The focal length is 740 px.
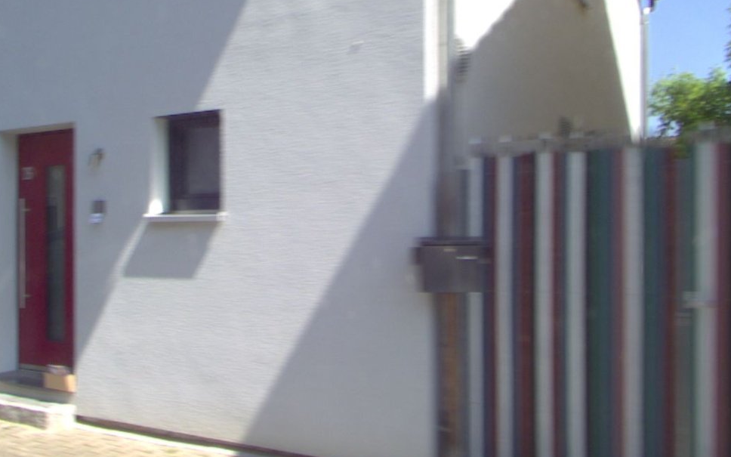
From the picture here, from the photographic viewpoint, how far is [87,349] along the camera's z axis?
5.84 meters

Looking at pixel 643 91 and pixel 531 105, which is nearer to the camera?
pixel 531 105

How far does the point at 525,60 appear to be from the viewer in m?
6.40

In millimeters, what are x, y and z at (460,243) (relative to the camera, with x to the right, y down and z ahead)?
(549, 84, 4428)

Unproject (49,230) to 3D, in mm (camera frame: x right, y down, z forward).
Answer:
(-2819, 20, 6395)

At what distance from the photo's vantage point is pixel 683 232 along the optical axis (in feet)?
13.8

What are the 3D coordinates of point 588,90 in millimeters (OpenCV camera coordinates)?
(2572, -1544, 8892)

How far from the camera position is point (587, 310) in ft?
14.5

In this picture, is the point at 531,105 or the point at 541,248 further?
the point at 531,105

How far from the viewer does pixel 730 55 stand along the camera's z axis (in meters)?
12.9

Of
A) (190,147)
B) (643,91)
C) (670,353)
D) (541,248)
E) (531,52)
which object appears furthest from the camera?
(643,91)

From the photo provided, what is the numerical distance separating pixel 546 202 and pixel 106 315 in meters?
3.47

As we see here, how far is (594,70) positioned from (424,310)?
5739mm

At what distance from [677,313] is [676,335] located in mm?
117

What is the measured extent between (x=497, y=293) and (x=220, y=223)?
200cm

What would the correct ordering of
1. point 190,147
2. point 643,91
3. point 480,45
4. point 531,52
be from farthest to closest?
point 643,91 > point 531,52 > point 190,147 > point 480,45

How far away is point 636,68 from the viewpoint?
41.4 ft

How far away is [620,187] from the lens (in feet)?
14.3

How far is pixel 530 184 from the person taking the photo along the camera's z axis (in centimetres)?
455

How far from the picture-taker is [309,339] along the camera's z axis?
490cm

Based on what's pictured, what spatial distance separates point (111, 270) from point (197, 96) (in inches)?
60.3

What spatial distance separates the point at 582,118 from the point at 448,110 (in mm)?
4329

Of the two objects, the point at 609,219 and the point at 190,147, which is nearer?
the point at 609,219
